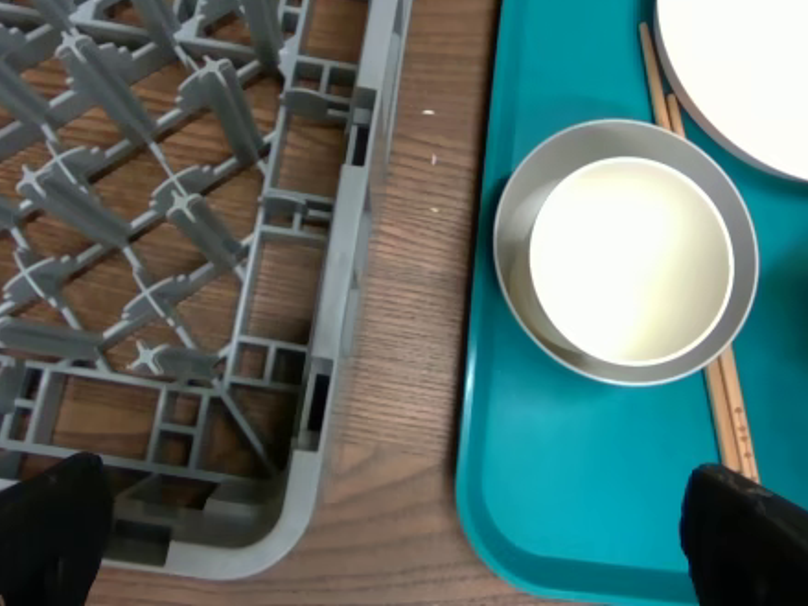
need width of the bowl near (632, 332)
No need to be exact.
12 cm
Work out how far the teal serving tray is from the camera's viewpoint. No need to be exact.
29 cm
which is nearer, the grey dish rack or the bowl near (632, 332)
The bowl
